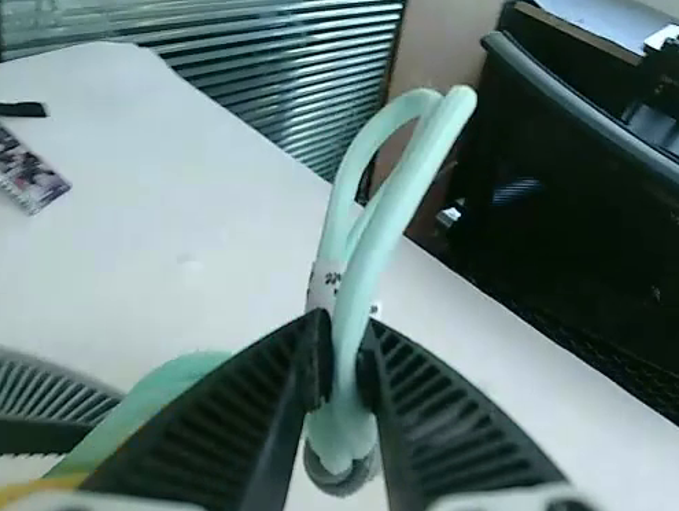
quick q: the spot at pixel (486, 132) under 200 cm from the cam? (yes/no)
Yes
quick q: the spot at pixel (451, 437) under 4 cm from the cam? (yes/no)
No
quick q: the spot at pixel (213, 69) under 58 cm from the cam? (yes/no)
No
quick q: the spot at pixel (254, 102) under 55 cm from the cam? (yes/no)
No
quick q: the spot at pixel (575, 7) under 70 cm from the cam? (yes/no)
No
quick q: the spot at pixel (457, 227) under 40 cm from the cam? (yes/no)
No
